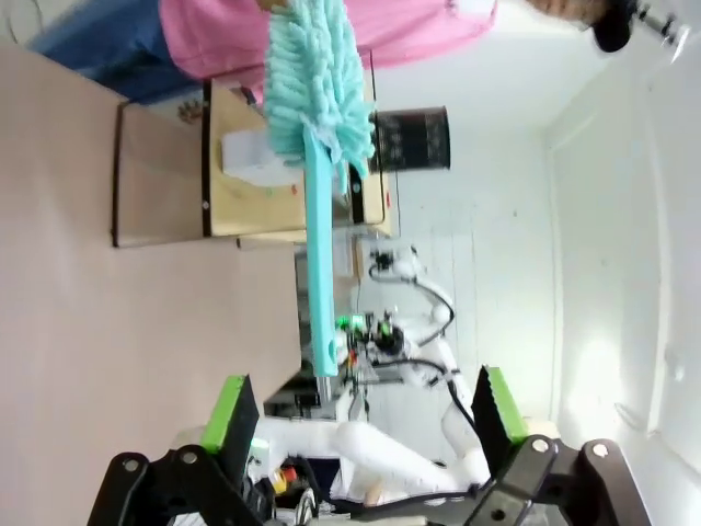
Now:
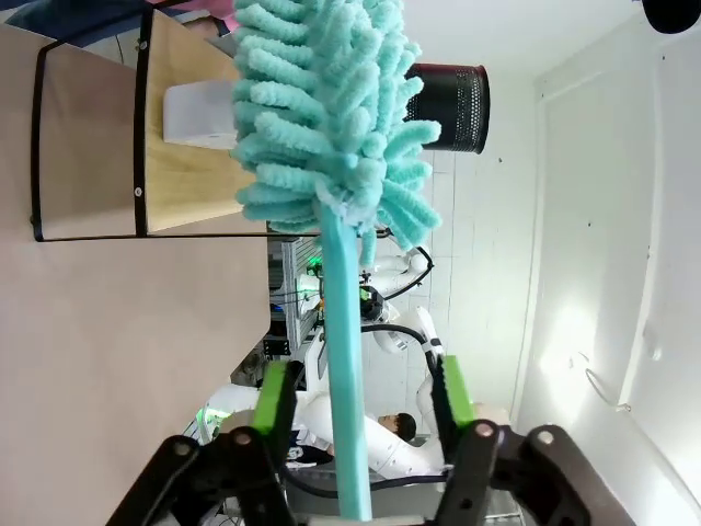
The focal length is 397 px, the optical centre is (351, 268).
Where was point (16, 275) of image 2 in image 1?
[99, 272]
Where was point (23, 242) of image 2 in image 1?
[102, 246]
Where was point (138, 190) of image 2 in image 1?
[206, 203]
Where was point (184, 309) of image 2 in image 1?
[227, 333]
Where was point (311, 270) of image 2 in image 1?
[339, 327]
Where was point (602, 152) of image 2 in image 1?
[608, 190]
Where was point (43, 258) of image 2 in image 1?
[117, 262]
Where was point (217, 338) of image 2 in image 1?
[255, 365]
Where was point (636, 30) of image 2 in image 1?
[623, 65]
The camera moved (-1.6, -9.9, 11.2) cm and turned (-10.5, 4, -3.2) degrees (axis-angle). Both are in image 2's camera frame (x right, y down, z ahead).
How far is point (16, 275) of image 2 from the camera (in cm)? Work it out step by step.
Same point in image 1: (99, 272)
Lens distortion: too large to triangulate
Estimated depth ≈ 29.9 cm
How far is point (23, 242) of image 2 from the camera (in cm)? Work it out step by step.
Same point in image 1: (102, 246)
Lens distortion: too large to triangulate
Estimated depth ≈ 30.7 cm
